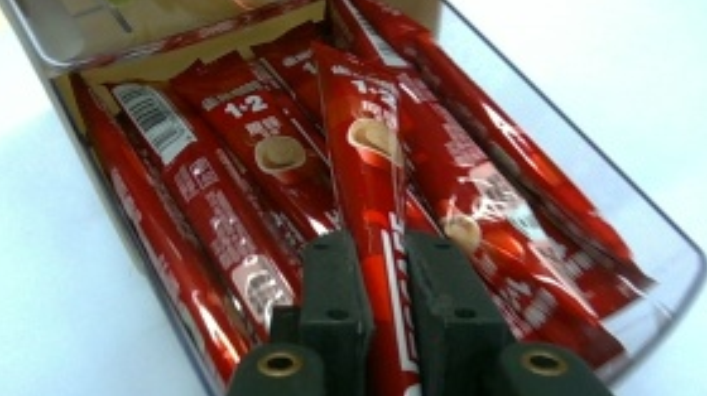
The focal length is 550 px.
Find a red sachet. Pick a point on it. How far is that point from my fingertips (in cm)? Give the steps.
Where the fingertips would meet: at (380, 273), depth ≈ 11.4 cm
Red sachet: at (198, 293), depth ≈ 13.0 cm
Ahead = object depth - fingertip depth = 13.0 - 11.4 = 1.6 cm
Right of the fingertips ≈ -4.2 cm
Down from the fingertips ≈ 0.6 cm
Straight-line distance = √(ahead² + right² + down²) = √(1.6² + (-4.2)² + 0.6²) = 4.5 cm
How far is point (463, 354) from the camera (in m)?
0.076
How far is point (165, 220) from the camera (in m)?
0.141
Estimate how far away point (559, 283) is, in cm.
14.1
